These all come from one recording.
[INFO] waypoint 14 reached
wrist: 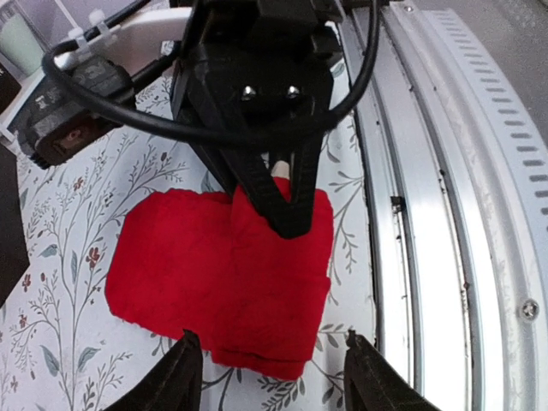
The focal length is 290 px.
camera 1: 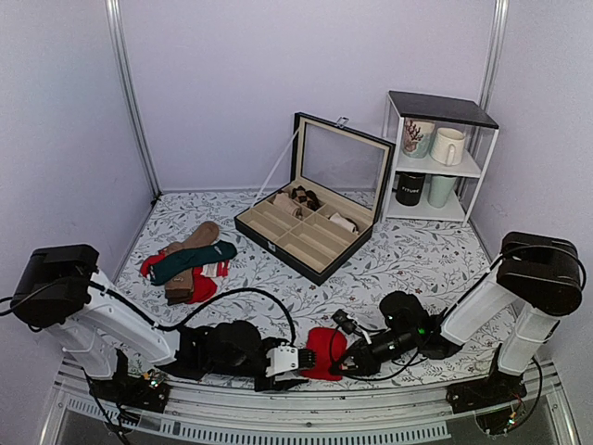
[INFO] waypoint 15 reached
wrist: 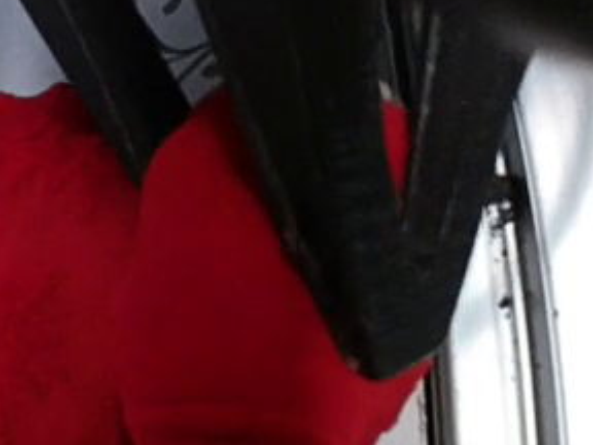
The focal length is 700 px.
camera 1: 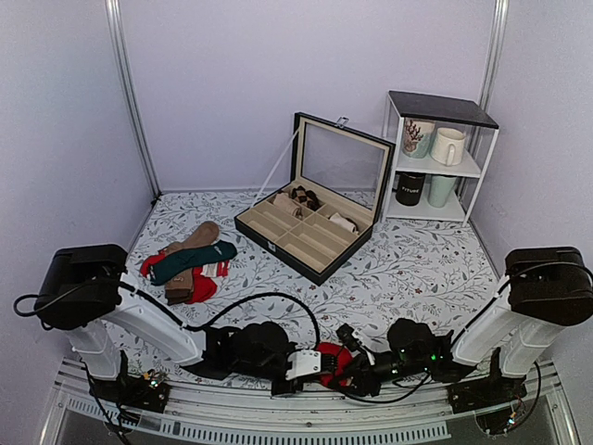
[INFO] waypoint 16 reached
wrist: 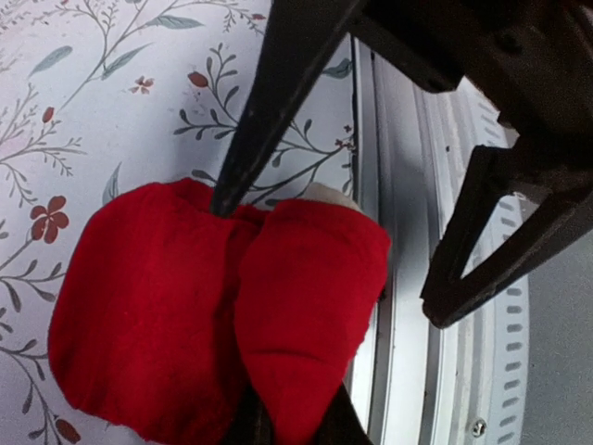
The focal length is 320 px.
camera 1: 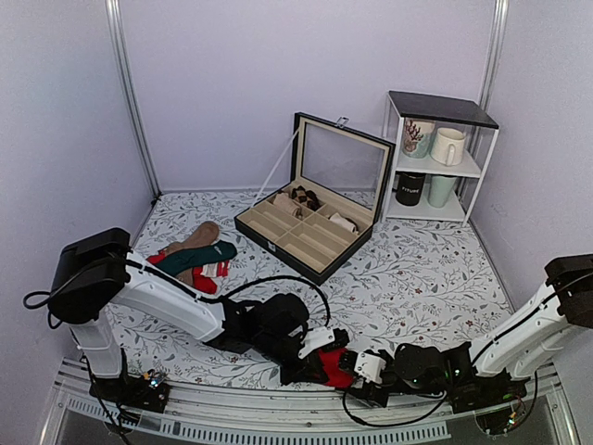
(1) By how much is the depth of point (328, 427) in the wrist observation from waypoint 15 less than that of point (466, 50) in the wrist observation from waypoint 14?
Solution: 10.7 centimetres.
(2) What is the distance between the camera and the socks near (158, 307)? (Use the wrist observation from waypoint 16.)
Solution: Around 9.1 centimetres.
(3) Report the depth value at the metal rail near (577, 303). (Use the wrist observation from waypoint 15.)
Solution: Around 11.5 centimetres.
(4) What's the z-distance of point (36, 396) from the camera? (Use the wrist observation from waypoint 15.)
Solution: Around 11.2 centimetres.
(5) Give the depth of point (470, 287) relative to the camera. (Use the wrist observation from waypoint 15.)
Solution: Around 11.9 centimetres.
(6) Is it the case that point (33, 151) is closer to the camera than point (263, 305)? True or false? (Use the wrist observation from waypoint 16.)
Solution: False.
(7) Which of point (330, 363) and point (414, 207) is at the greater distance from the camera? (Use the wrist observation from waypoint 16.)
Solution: Point (414, 207).
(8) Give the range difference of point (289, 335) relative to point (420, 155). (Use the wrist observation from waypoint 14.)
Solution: Around -4.5 centimetres.
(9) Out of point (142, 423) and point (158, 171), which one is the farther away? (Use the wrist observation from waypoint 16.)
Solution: Point (158, 171).
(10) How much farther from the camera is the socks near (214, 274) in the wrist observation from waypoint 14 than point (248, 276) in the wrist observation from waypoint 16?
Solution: 5.8 centimetres.
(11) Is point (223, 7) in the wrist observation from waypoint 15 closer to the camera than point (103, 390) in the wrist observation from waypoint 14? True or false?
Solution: True.
